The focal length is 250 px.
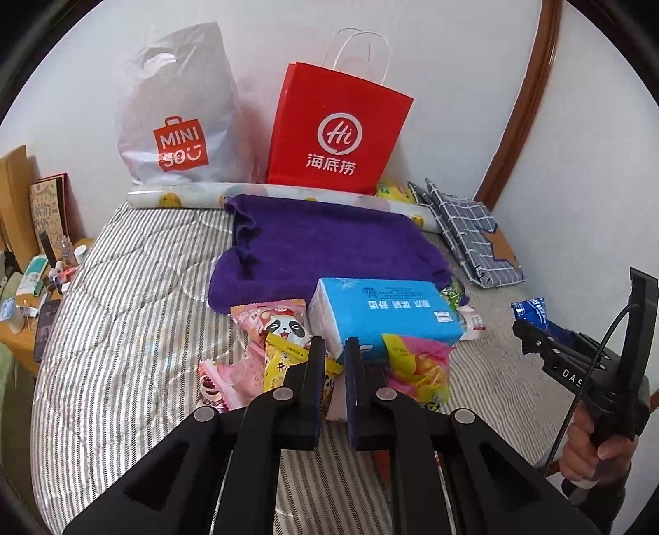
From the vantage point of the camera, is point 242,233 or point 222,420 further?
point 242,233

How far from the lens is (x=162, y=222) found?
329 mm

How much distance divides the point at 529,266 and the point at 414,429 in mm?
773

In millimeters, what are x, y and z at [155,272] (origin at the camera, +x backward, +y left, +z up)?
(-261, 225, 10)

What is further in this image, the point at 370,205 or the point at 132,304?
the point at 370,205

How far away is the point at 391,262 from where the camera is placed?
409 mm

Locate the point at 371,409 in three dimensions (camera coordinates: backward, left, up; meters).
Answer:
(-0.076, -0.012, -0.043)

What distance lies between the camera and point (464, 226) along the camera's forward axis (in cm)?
56.4

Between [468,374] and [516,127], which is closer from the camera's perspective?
[468,374]

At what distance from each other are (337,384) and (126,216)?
41.8 centimetres

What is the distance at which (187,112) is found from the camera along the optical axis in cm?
26.9

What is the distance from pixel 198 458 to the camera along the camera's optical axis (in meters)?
0.047

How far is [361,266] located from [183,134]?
1.177 ft

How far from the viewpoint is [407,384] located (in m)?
0.189

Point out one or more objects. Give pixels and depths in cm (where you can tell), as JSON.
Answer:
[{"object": "pink panda packet", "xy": [275, 325], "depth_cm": 20.0}, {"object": "pink-yellow packet", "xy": [416, 362], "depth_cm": 20.0}, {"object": "blue tissue pack", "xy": [383, 313], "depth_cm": 23.8}, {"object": "purple towel", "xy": [325, 247], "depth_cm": 39.0}, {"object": "white Miniso bag", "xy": [177, 124], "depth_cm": 27.9}, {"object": "cluttered nightstand", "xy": [29, 288]}]

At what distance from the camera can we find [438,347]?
23.6 cm

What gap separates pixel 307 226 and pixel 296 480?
36.4cm

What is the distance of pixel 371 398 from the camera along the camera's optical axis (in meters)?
0.080
